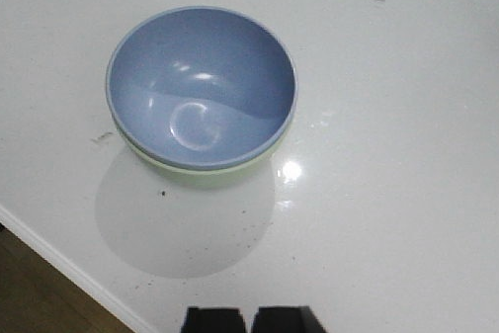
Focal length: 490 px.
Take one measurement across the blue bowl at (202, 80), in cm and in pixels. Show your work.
True span ≈ 13.2 cm
Edge pixels: (107, 89), (295, 89)
Span in the image = 295 - 107 = 188 px
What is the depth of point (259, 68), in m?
0.382
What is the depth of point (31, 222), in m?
0.369
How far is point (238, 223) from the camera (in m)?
0.374
